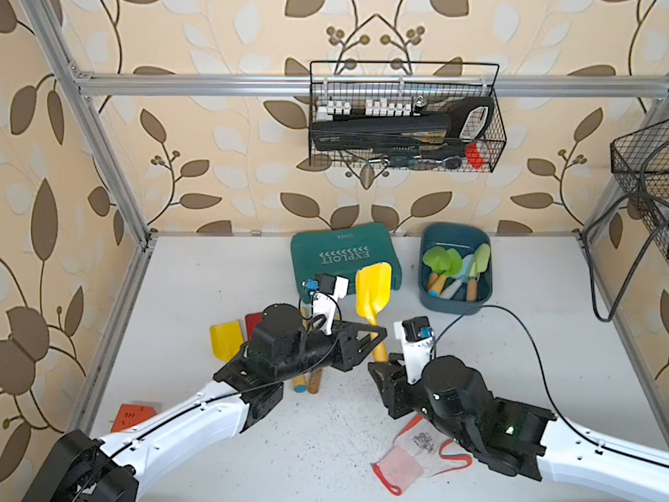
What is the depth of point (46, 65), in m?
0.89
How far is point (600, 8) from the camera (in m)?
0.84
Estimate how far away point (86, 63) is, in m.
0.92
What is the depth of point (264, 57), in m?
0.91
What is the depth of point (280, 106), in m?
0.98
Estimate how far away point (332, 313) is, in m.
0.70
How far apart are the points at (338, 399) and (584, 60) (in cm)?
82.2
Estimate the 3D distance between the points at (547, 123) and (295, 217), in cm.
62.4
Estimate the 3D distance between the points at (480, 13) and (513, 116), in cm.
23.4
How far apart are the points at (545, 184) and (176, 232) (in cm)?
95.1
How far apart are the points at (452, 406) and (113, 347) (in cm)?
79.9
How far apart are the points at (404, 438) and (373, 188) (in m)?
0.59
